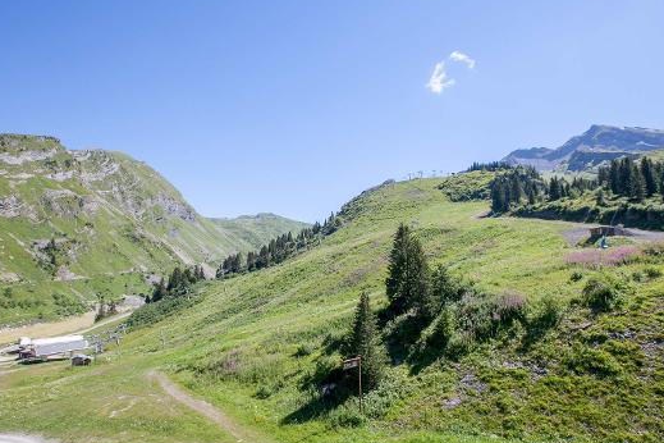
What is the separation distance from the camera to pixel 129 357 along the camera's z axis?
78.6m

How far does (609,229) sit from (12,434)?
7424 centimetres

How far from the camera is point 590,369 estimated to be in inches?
1017

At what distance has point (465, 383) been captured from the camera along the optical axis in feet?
95.5

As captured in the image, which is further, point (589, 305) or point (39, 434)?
point (39, 434)

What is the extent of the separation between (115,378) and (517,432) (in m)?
54.3

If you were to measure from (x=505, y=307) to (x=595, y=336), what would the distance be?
676cm

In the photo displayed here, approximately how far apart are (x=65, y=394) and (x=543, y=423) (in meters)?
54.6

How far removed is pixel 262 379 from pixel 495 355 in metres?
23.2

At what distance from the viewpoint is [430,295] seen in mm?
39889

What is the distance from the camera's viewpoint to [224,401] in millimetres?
40544

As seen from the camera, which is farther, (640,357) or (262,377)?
(262,377)

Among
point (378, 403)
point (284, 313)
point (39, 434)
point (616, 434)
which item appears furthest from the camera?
point (284, 313)

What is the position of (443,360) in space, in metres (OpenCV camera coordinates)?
(8.58, 10.71, 32.55)

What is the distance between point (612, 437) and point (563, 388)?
403 centimetres

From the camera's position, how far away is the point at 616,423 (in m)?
22.0

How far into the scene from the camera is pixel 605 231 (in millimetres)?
59625

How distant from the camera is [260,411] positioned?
1405 inches

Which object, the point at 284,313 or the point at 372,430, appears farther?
the point at 284,313

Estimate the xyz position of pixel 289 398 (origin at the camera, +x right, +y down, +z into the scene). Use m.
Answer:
(-3.58, 15.14, 36.25)

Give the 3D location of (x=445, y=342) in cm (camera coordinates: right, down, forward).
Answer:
(925, 984, 3428)

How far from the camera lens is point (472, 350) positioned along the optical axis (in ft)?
105

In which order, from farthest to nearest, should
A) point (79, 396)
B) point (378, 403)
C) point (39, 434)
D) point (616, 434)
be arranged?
point (79, 396) > point (39, 434) > point (378, 403) > point (616, 434)
